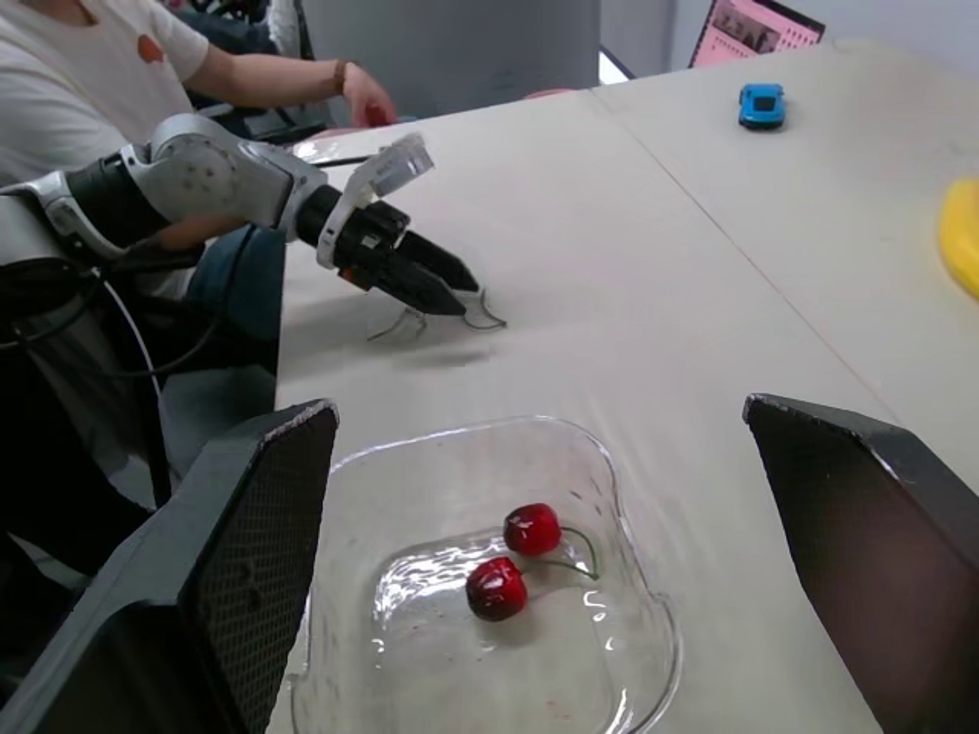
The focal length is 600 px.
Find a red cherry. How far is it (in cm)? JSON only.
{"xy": [494, 587], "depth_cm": 29.3}
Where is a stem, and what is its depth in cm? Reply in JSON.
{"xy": [572, 531], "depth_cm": 33.2}
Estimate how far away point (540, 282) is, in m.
0.49
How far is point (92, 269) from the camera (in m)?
0.42
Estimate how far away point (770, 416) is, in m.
0.10
